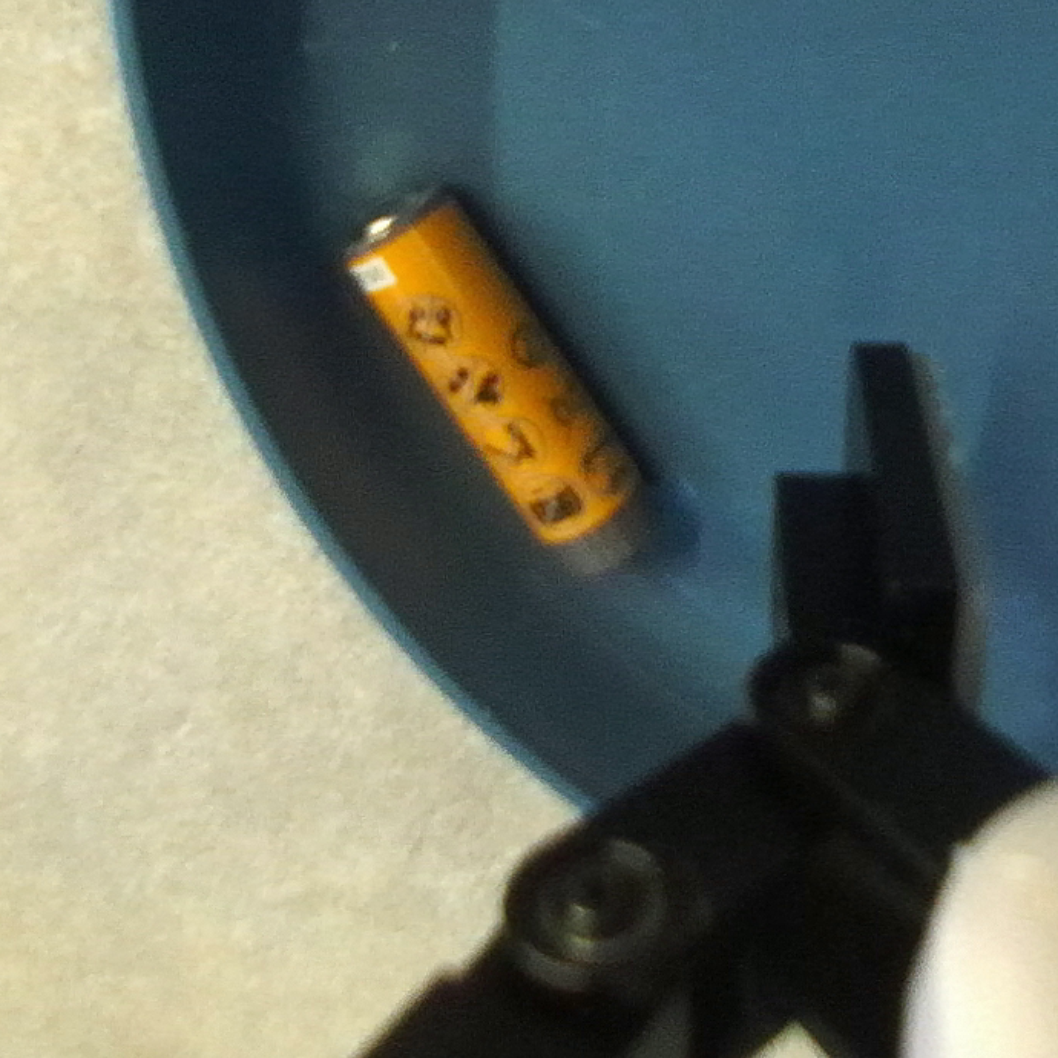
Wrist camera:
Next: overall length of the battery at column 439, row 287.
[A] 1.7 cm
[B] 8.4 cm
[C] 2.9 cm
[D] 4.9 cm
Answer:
D
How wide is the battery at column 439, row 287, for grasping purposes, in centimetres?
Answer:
1.4 cm
